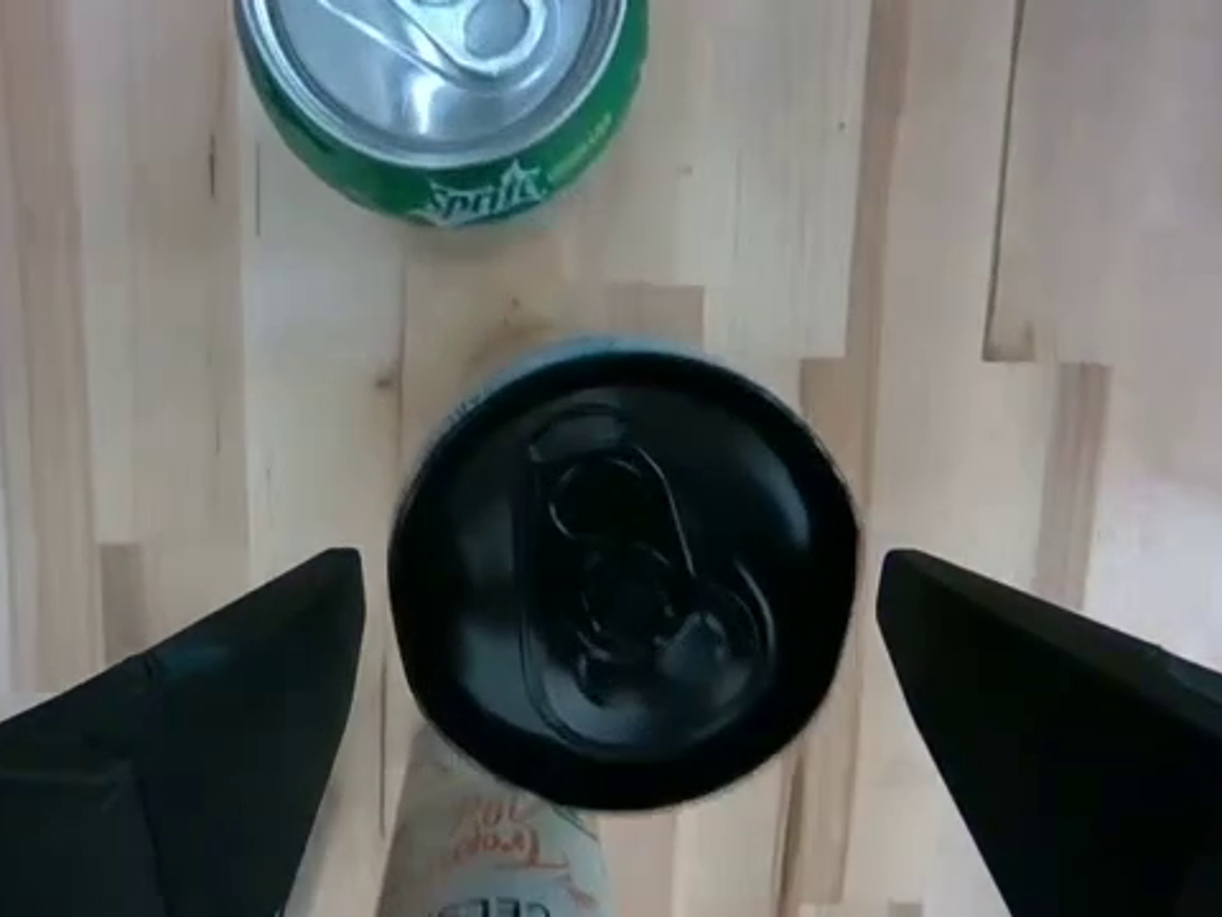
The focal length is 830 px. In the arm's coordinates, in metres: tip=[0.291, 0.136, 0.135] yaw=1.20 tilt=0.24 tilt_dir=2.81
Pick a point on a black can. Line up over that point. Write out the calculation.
Black can: pixel (625, 543)
Where the gripper would land: (643, 590)
Error right in the image ≈ -0.004 m
Error up in the image ≈ 0.010 m
Image right, in the arm's axes = (cos(yaw), sin(yaw)) = (cos(1.20), sin(1.20)) = (0.362, 0.932)
Image up, in the arm's axes = (-sin(yaw), cos(yaw)) = (-0.932, 0.362)
Move = error right × image right + error up × image up = -0.004 × (0.362, 0.932) + 0.010 × (-0.932, 0.362) = (-0.011, 0.000) m
Goal = tip + move = (0.291, 0.136) + (-0.011, 0.000) = (0.280, 0.136) m
Distance to move = √((-0.011)² + 0.000²) = 0.011 m
Lined up before moving (within 0.02 m)? 0.011 < 0.02, so yes
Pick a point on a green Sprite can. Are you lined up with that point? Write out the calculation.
Green Sprite can: pixel (449, 103)
Where the gripper would land: (643, 590)
Error right in the image ≈ -0.027 m
Error up in the image ≈ 0.067 m
Image right, in the arm's axes = (cos(yaw), sin(yaw)) = (cos(1.20), sin(1.20)) = (0.362, 0.932)
Image up, in the arm's axes = (-sin(yaw), cos(yaw)) = (-0.932, 0.362)
Move = error right × image right + error up × image up = -0.027 × (0.362, 0.932) + 0.067 × (-0.932, 0.362) = (-0.072, -0.001) m
Goal = tip + move = (0.291, 0.136) + (-0.072, -0.001) = (0.219, 0.135) m
Distance to move = √((-0.072)² + (-0.001)²) = 0.072 m
Lined up (within 0.02 m)? 0.072 ≥ 0.02, so no
